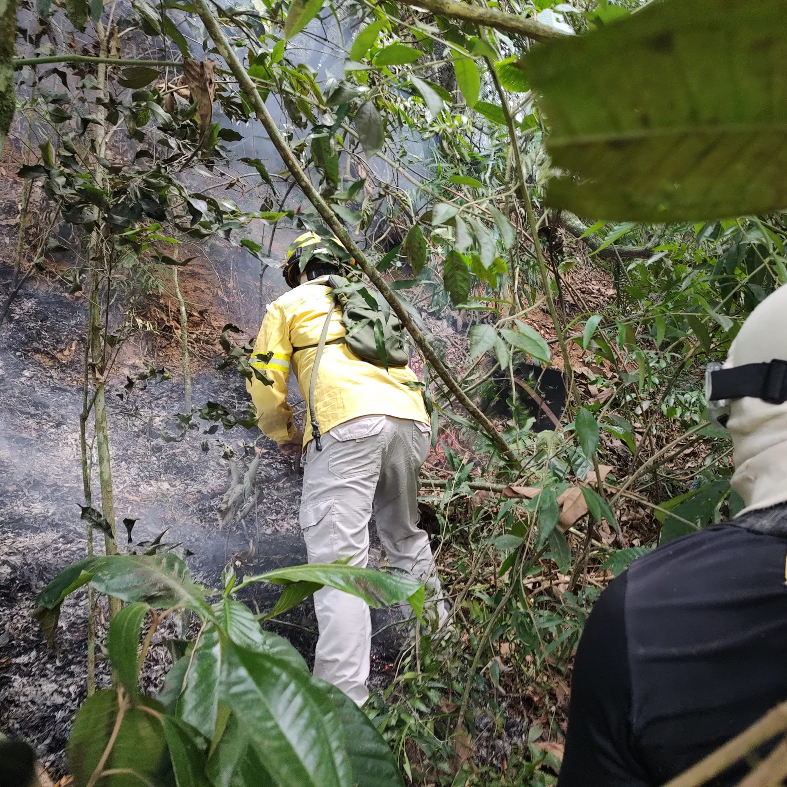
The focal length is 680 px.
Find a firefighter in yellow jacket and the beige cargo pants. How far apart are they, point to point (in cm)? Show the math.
Firefighter in yellow jacket: pixel (344, 450), depth ≈ 210.7 cm
Beige cargo pants: pixel (342, 529), depth ≈ 210.9 cm
Offset in the image plane ≈ 24.3 cm
Depth offset = 210.9 - 210.7 = 0.2 cm
Distance = √(offset in the image plane² + depth offset²) = √(24.3² + 0.2²) = 24.3 cm
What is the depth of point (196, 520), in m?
2.396
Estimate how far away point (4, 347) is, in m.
2.264
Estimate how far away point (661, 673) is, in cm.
89.7
